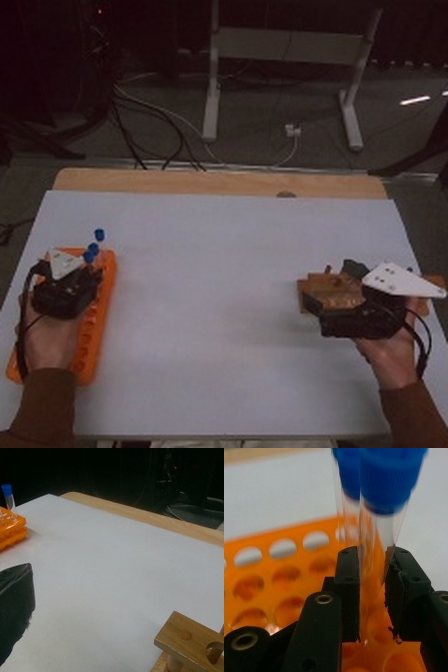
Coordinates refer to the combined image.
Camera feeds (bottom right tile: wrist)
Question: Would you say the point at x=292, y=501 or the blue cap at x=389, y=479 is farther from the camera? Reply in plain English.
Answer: In terms of distance to the camera, between the point at x=292, y=501 and the blue cap at x=389, y=479 the larger belongs to the point at x=292, y=501.

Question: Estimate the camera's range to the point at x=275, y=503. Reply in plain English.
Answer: The picture puts the point at x=275, y=503 at a depth of 24.8 centimeters.

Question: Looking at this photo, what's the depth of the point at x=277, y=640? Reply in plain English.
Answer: The point at x=277, y=640 appears at a camera distance of 6.6 centimeters.

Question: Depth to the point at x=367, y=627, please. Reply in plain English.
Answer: The range from the camera to the point at x=367, y=627 is 9.4 centimeters.

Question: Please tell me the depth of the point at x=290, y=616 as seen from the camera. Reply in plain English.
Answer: Seen from the camera, the point at x=290, y=616 lies at a depth of 12.3 centimeters.

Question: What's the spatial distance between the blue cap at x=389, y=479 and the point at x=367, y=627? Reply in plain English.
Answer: The distance of the blue cap at x=389, y=479 from the point at x=367, y=627 is about 6.7 centimeters.

